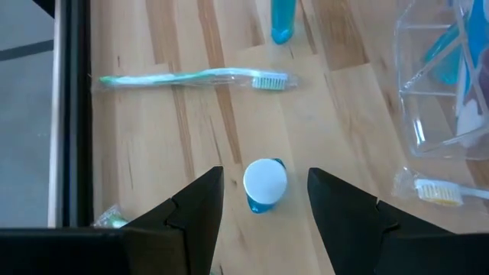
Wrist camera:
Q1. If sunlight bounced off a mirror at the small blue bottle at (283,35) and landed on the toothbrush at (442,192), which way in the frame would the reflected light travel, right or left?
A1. right

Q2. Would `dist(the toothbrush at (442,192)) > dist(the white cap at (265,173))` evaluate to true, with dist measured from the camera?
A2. yes

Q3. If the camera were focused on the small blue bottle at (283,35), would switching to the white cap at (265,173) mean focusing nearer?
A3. yes

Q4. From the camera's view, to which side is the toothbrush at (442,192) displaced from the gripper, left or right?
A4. right

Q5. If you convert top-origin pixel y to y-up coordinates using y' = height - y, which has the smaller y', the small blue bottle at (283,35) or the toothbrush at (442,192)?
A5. the toothbrush

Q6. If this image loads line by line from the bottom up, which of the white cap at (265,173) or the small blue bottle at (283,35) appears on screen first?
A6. the white cap

